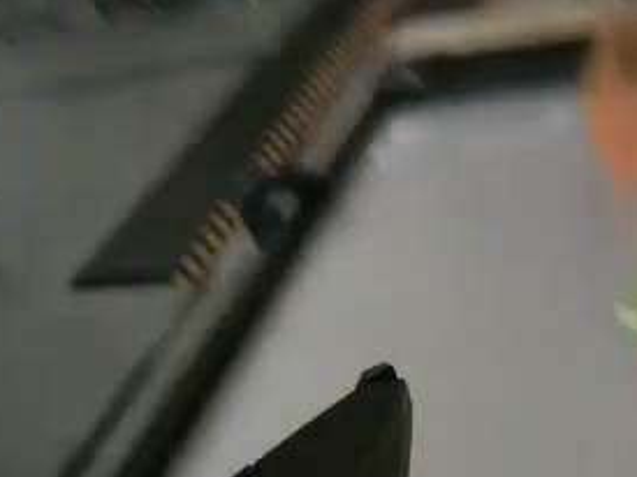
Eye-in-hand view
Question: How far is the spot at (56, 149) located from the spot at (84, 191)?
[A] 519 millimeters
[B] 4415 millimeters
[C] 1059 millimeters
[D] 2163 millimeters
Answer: A

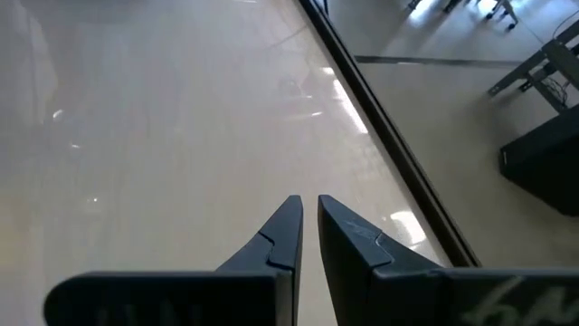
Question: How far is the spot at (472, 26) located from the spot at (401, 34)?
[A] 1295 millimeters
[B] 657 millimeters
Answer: A

